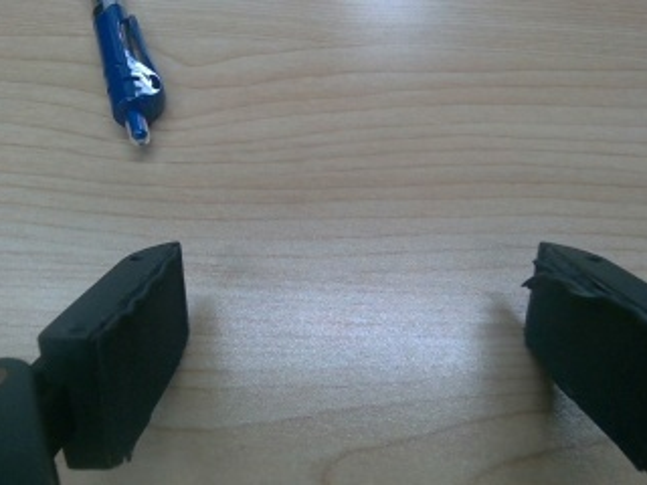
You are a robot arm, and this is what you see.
How far apart, point to point, are the spot at <645, 178> and the spot at <354, 437>? I need it in centimetres. No need to be exact.
Answer:
11 cm
What depth does the camera see the spot at <611, 308> at? I need it in centimetres. No need to be exact.
Answer:
7 cm
Find the depth of the spot at <148, 227>. I need it in centimetres. No need to be exact.
Answer:
12 cm
Could you work out the distance between the spot at <148, 227> and the spot at <484, 140>? I need it in centimetres. No need to be exact.
Answer:
10 cm
